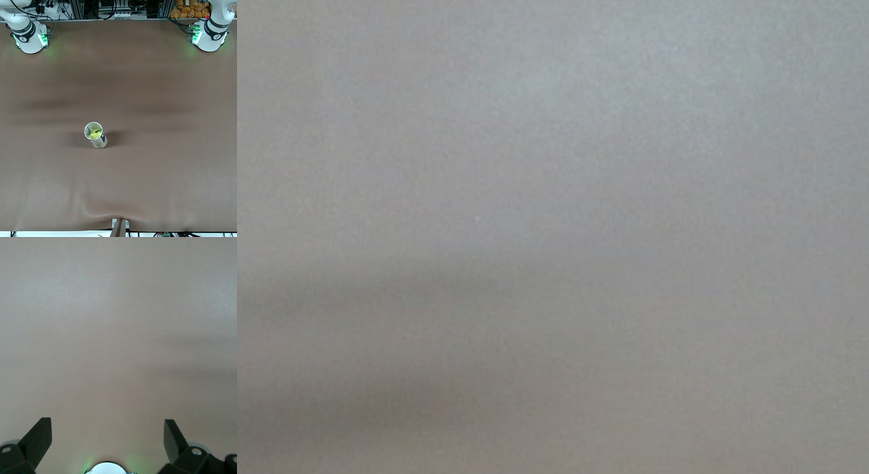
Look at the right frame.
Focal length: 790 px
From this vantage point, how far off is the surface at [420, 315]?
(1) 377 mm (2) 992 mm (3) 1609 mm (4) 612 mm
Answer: (4)
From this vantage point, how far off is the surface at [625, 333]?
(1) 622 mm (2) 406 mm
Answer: (1)
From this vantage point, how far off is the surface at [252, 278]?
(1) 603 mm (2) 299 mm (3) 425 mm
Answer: (1)
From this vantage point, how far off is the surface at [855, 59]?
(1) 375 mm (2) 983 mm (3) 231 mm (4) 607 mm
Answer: (4)
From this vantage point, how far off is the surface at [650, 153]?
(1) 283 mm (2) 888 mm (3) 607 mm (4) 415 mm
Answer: (3)
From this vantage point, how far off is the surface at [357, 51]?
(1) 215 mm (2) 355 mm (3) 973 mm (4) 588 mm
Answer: (4)
